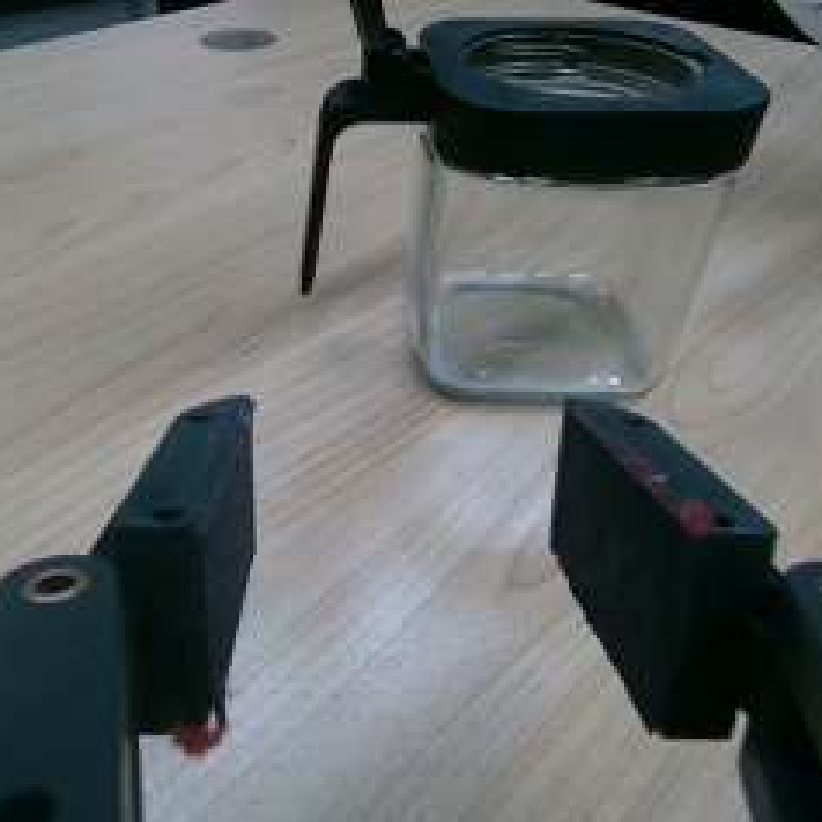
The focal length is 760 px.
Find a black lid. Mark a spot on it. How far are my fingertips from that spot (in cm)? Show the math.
Where the fingertips would meet: at (398, 467), depth ≈ 11.4 cm
Black lid: at (605, 126), depth ≈ 15.6 cm
Forward = object depth − fingertip depth = 15.6 − 11.4 = 4.2 cm
Right of the fingertips ≈ 4.7 cm
Down from the fingertips ≈ -6.8 cm
Total distance = √(forward² + right² + down²) = √(4.2² + 4.7² + (-6.8)²) = 9.3 cm
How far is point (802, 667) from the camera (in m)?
0.062
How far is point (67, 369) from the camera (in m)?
0.223
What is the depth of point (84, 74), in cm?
42.8
